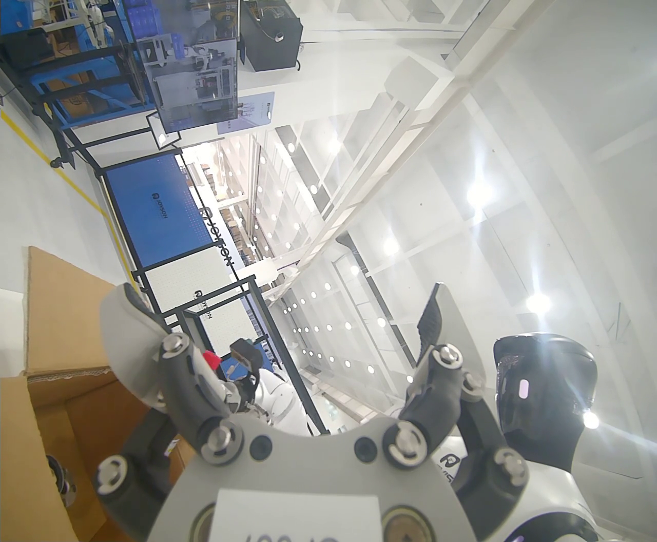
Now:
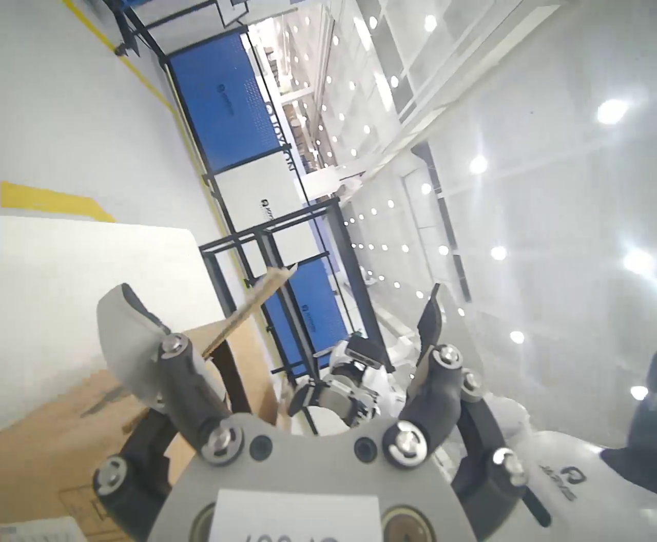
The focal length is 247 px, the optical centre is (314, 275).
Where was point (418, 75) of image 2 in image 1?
[332, 184]
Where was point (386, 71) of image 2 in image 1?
[306, 182]
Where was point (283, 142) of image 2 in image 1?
[216, 239]
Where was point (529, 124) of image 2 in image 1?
[420, 213]
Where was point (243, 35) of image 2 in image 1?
[177, 155]
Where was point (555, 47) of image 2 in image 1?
[426, 157]
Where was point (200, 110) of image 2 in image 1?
[136, 214]
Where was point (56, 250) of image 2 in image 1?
out of view
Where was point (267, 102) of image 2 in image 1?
[200, 208]
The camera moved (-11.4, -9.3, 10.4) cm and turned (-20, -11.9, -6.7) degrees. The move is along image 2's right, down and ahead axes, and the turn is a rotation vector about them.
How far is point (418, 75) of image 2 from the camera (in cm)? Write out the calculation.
In image 1: (332, 184)
Lens distortion: too large to triangulate
Estimated depth ≈ 445.1 cm
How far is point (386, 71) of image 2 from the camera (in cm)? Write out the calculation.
In image 1: (306, 182)
Lens distortion: too large to triangulate
Estimated depth ≈ 483.8 cm
